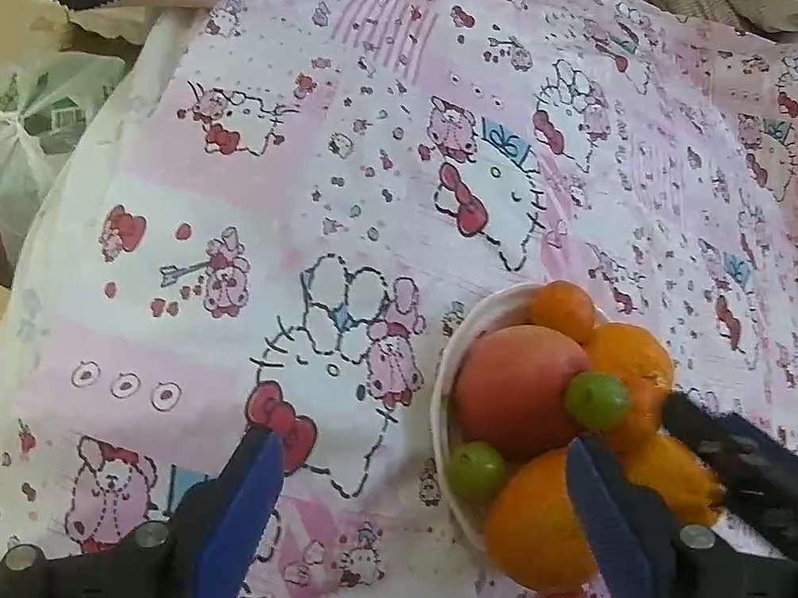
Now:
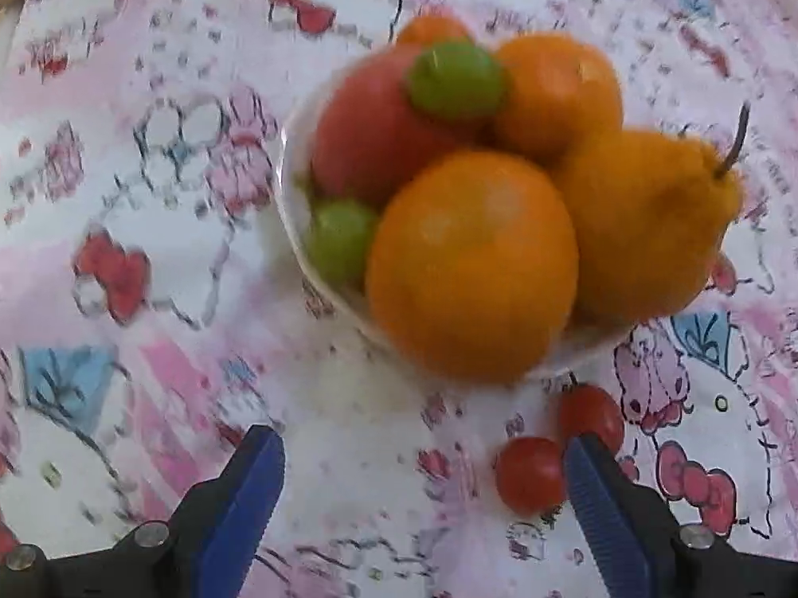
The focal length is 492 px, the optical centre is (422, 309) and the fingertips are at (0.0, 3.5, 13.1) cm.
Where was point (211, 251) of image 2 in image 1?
[369, 439]
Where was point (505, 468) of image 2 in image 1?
out of view
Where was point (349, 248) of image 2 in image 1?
[485, 486]
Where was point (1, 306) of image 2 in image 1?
[159, 418]
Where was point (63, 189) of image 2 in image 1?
[225, 306]
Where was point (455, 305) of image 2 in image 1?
[555, 565]
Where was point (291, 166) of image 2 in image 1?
[443, 386]
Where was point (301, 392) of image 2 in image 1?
[401, 554]
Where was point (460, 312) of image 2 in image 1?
[560, 567]
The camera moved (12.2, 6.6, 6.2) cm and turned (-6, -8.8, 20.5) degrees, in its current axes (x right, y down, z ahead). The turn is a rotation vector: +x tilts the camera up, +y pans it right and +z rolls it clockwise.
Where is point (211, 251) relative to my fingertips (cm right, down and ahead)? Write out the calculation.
Same point in image 1: (369, 439)
Lens distortion: small
Without the rotation = (369, 439) rotated by (6, 8.8, -20.5) degrees = (482, 383)
Shift in x = 482 - 211 = 271 px
Pixels from centre = 482 - 422 = 60 px
Depth = (focal length · move right - pixels from centre · move ahead) / shift = (492 · 12.2 - 60 · 6.2) / 271 = (6002.4 - 372) / 271 = 5630.4 / 271 = 20.8 cm
Right of the camera ≈ -9.6 cm
Down from the camera ≈ -2.7 cm
From the fingertips = (right, down, depth) - fingertips = (-9.6, -2.7, 20.8) - (0.0, 3.5, 13.1) = (-9.6, -6.2, 7.7) cm
Would the fingertips close on that exact spot? no
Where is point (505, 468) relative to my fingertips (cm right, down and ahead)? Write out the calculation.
Same point in image 1: out of view, so can't triangulate
Depth by eye ≈ 19.2 cm
Right of the camera ≈ 3.4 cm
Down from the camera ≈ 6.5 cm
From the fingertips = (right, down, depth) - fingertips = (3.4, 6.5, 19.2) - (0.0, 3.5, 13.1) = (3.4, 3.0, 6.1) cm
Would the fingertips close on that exact spot? no
